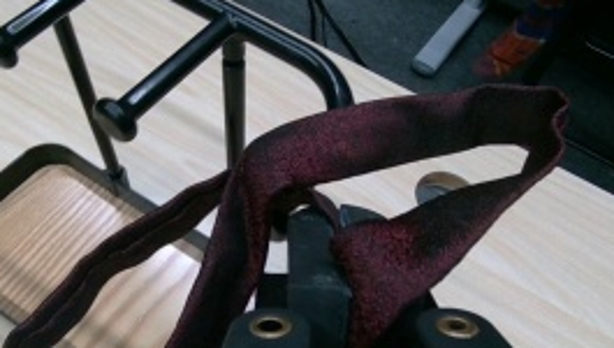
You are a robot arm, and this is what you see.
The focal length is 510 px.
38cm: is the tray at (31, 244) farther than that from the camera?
No
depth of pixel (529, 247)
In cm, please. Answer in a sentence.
Pixel (529, 247) sits about 35.3cm away.
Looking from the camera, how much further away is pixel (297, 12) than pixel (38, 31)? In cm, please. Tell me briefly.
By about 137.9cm.
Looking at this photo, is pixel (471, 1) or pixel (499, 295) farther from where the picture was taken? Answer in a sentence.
That would be pixel (471, 1).
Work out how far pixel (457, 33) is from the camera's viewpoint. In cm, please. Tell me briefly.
Roughly 149.8cm from the viewpoint.
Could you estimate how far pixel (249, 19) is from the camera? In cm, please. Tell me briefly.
Depth: 15.2cm.
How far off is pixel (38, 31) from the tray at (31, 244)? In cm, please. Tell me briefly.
Somewhere around 19.3cm.
